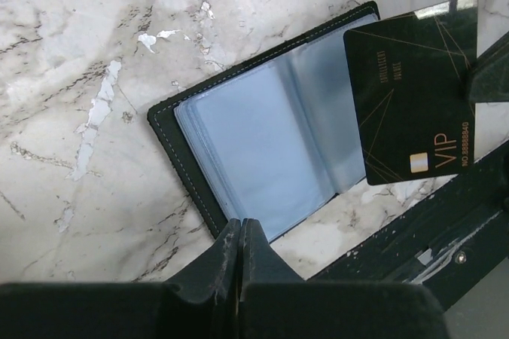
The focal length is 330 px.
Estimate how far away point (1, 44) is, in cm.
13.4
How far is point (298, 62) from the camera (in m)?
0.185
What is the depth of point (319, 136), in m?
0.201
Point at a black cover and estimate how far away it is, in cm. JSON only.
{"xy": [160, 117], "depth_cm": 16.0}
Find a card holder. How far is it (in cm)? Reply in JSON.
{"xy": [256, 131], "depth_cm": 18.1}
